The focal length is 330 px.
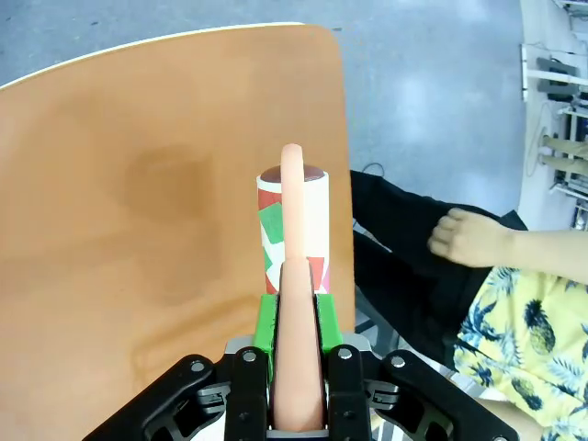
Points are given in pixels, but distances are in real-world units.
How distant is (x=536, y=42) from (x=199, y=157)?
10.420 feet

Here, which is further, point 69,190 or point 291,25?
point 291,25

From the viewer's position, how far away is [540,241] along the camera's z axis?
1.344 feet

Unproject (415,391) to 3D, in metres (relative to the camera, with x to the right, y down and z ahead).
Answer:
(0.037, 0.050, 0.087)

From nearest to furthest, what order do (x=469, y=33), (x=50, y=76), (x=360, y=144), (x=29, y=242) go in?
(x=50, y=76) < (x=29, y=242) < (x=360, y=144) < (x=469, y=33)

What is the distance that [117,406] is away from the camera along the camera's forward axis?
28.3cm

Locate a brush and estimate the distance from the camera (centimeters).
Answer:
[294,239], 14.8 centimeters

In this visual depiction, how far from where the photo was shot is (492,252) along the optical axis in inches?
17.60

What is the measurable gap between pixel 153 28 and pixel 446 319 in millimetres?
1094

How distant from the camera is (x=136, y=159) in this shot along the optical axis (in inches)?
9.04

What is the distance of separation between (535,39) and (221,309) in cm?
321.6

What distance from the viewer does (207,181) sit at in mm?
267

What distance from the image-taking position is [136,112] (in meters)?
0.218

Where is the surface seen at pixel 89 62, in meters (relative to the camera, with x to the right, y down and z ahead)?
(-0.145, -0.116, 0.186)

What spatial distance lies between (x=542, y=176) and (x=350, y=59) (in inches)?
115.69

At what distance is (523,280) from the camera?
18.50 inches

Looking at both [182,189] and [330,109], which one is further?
[330,109]

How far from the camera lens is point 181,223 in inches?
10.46
